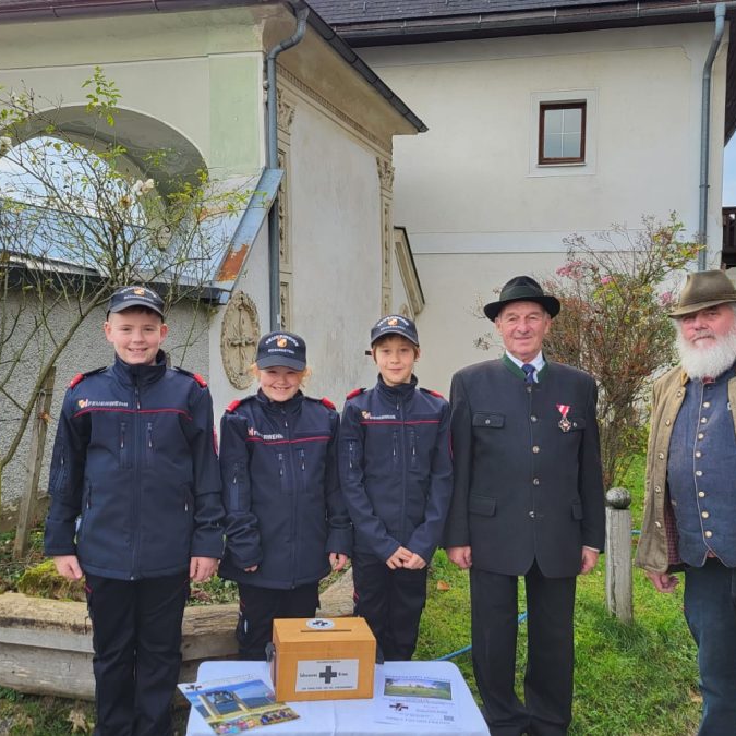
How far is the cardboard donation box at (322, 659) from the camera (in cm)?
263.1
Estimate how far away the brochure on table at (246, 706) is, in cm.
257.6
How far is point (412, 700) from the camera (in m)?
2.63
